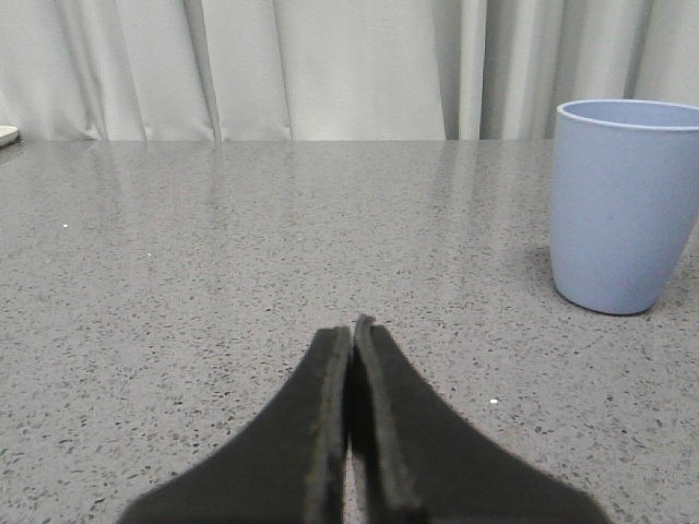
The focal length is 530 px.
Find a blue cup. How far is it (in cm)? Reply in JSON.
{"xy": [625, 186], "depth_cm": 25.5}
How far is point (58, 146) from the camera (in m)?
0.654
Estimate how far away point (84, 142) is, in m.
0.678
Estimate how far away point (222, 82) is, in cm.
64.3
